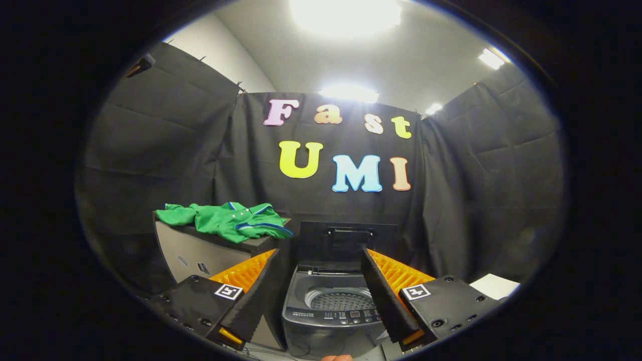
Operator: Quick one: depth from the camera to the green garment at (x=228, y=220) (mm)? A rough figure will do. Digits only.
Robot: 318
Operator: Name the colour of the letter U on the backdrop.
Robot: Yellow-green
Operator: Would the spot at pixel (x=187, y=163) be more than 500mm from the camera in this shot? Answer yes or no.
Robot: Yes
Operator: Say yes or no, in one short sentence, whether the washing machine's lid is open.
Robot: Yes, the washing machine's lid is open.
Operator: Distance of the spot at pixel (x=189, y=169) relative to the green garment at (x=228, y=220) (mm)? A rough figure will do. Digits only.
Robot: 830
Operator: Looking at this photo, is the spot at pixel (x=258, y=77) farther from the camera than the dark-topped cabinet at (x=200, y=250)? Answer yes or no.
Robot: Yes
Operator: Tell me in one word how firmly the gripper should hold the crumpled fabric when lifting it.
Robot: Gently
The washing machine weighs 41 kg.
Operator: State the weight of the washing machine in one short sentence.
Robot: The washing machine weighs 41 kg.
